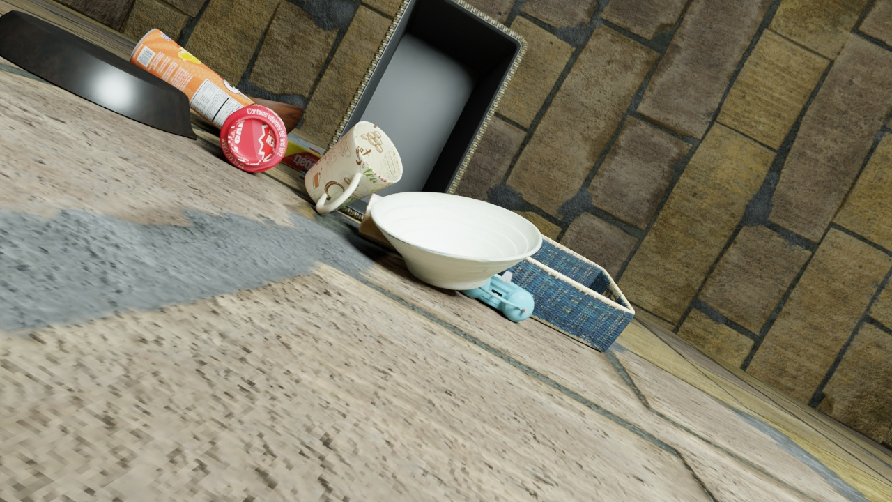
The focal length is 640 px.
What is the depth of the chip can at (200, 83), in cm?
92.1
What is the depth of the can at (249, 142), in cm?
78.6
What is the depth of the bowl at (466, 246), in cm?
65.8
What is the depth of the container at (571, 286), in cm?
86.2
